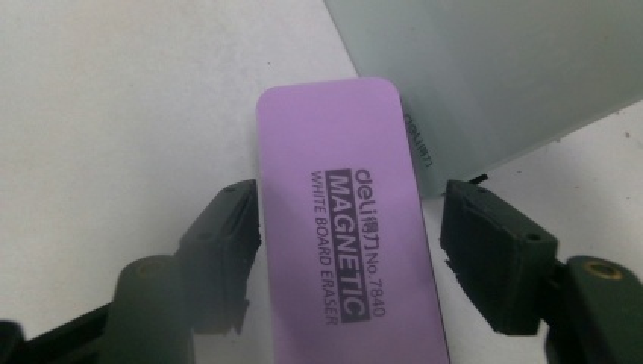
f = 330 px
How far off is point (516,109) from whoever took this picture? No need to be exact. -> ~9 centimeters.
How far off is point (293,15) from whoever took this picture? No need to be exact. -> ~15 centimeters.
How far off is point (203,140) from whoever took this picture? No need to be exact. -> ~14 centimeters.
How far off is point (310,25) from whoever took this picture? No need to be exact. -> ~15 centimeters.
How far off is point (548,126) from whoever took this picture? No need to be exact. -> ~8 centimeters.
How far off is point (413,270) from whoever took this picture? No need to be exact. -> ~10 centimeters.
